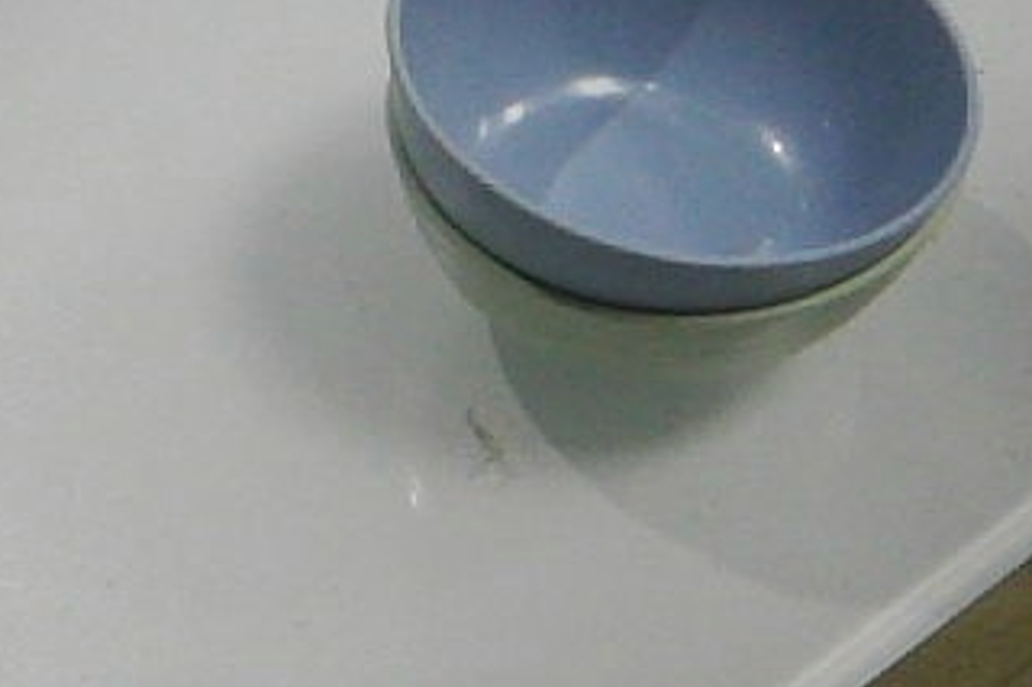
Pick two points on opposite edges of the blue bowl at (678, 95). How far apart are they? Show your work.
Actual size ≈ 13.1 cm
Edge pixels: (395, 90), (972, 90)
Size in pixels = 972 − 395 = 577 px
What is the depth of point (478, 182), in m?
0.327
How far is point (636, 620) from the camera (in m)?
0.361
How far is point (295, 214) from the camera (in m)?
0.435
